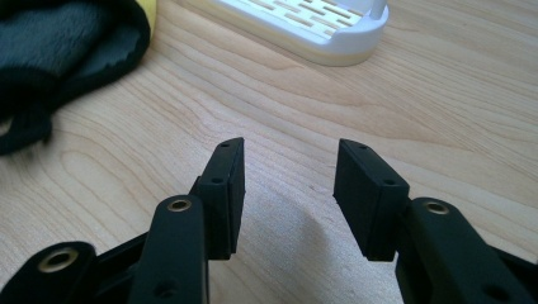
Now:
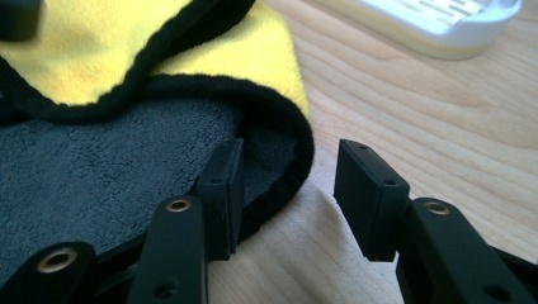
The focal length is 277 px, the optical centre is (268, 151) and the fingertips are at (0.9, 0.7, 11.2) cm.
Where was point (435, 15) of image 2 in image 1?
[323, 28]
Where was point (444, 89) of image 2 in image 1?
[331, 92]
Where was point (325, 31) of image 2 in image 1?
[229, 47]
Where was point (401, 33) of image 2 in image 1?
[295, 45]
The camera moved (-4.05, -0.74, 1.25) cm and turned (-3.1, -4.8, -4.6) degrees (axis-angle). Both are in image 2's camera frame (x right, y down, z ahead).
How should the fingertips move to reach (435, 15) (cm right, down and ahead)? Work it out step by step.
In image 1: (323, 28)
Lens distortion: small
With the camera's turn undone = (323, 28) rotated by (3.1, 4.8, 4.6) degrees = (360, 13)
Shift in x = 360 − 435 = -75 px
Pixels from centre = 360 − 268 = 92 px
Depth = (focal length × move right − pixels from centre × move ahead) / shift = (277 × (-4.05) − 92 × 1.25) / (-75) = (-1121.85 − 115) / (-75) = -1236.85 / (-75) = 16.5 cm
Right of the camera ≈ 10.1 cm
Down from the camera ≈ -8.2 cm
From the fingertips = (right, down, depth) − fingertips = (10.1, -8.2, 16.5) − (0.9, 0.7, 11.2) = (9.2, -8.9, 5.3) cm
Would the fingertips close on that exact spot? no
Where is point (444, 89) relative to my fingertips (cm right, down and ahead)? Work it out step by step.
In image 1: (331, 92)
Lens distortion: small
With the camera's turn undone = (331, 92) rotated by (3.1, 4.8, 4.6) degrees = (362, 81)
Shift in x = 362 − 444 = -82 px
Pixels from centre = 362 − 268 = 94 px
Depth = (focal length × move right − pixels from centre × move ahead) / shift = (277 × (-4.05) − 94 × 1.25) / (-82) = (-1121.85 − 117.5) / (-82) = -1239.35 / (-82) = 15.1 cm
Right of the camera = (x − centre x) × depth / focal length = (444 − 268) × 15.1 / 277 = 9.6 cm
Down from the camera = (y − centre y) × depth / focal length = (89 − 151) × 15.1 / 277 = -3.4 cm
From the fingertips = (right, down, depth) − fingertips = (9.6, -3.4, 15.1) − (0.9, 0.7, 11.2) = (8.7, -4.1, 3.9) cm
Would the fingertips close on that exact spot? no
